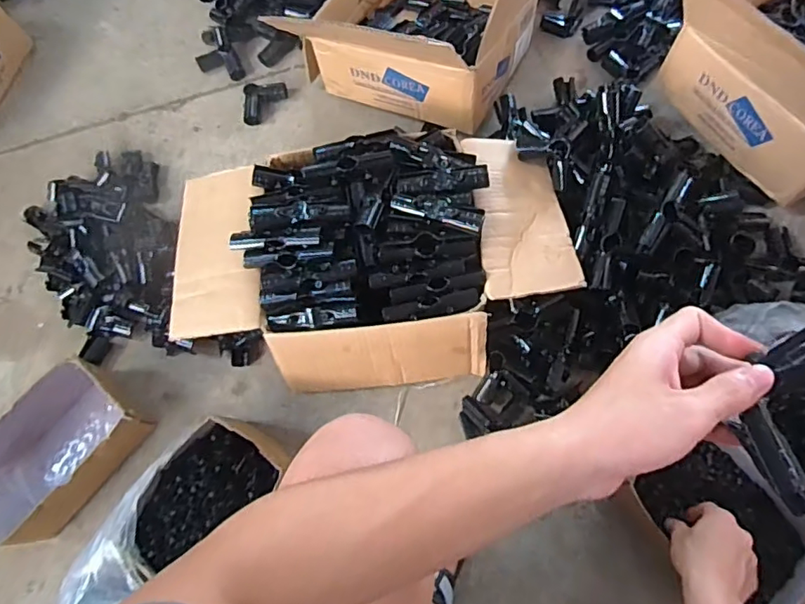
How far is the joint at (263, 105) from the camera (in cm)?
104.6
